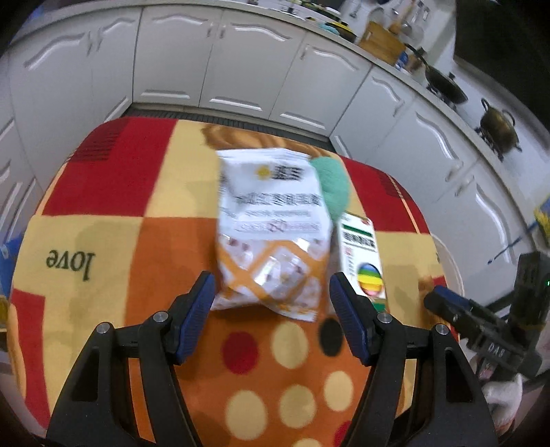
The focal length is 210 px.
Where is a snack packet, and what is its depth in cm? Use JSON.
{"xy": [274, 222], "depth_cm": 15.4}
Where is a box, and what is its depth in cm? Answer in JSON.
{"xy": [354, 247], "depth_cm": 18.7}
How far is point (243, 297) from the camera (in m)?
0.13
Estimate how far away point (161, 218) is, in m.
0.17
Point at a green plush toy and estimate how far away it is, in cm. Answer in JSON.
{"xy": [331, 173], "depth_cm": 18.0}
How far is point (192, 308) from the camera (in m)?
0.08
